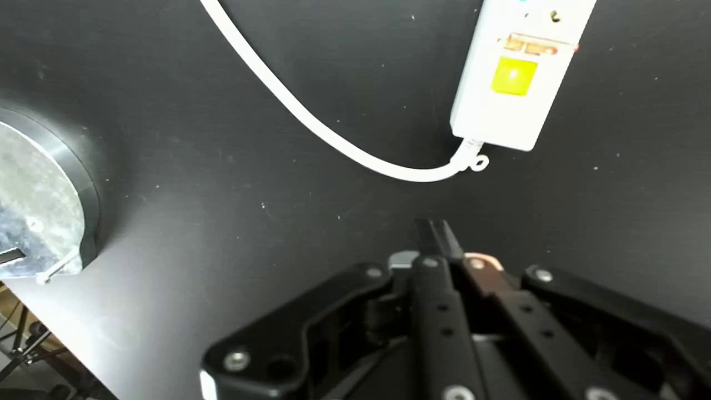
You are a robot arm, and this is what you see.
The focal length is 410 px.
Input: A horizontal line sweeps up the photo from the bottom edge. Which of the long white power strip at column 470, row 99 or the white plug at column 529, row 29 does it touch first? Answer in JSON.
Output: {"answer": "the long white power strip"}
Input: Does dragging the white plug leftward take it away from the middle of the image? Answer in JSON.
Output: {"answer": "no"}
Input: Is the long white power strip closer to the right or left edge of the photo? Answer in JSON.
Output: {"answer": "right"}
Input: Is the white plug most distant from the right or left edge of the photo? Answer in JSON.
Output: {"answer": "left"}
